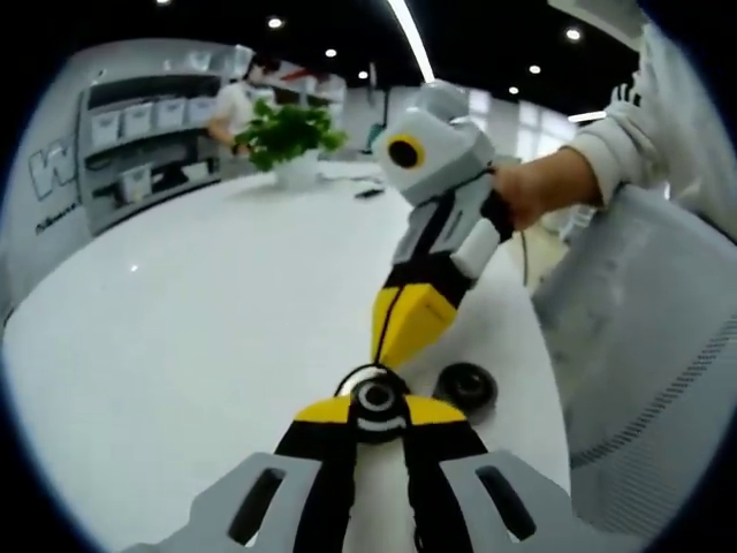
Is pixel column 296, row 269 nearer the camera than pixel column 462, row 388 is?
No
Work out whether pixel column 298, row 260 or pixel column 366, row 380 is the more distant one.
Comparing how far pixel column 298, row 260 and pixel column 366, row 380 are from the camera, the farther is pixel column 298, row 260.
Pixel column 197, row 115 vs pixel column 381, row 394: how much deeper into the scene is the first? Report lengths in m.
The depth of pixel column 197, row 115 minus the depth of pixel column 381, row 394 comes out to 1.190 m.
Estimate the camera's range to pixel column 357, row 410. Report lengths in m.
The depth at pixel column 357, row 410 is 0.117 m.
